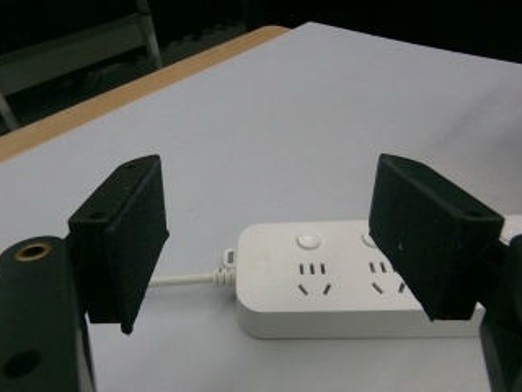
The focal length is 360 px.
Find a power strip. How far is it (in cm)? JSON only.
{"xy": [323, 276], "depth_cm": 21.3}
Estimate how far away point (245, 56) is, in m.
0.560
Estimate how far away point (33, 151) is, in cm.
39.0
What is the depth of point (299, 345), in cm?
21.4
